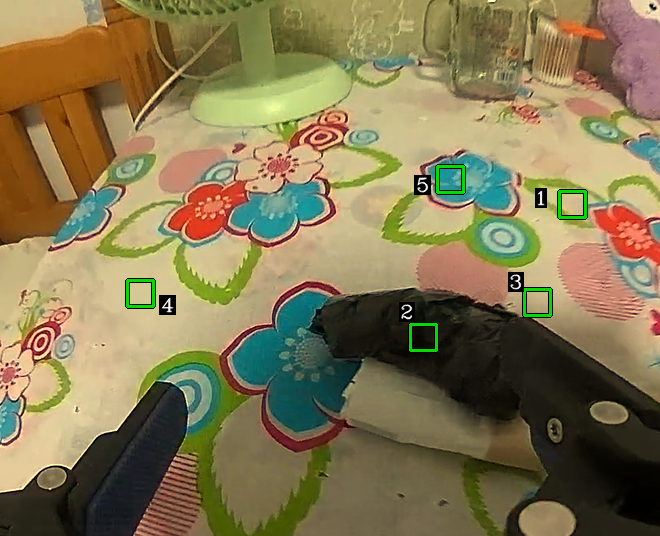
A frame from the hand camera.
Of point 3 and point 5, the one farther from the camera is point 5.
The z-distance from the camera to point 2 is 6.7 inches.
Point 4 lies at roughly 9.8 inches from the camera.
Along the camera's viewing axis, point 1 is 10.9 inches out.
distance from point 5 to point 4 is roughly 8.8 inches
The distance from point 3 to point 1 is 4.1 inches.
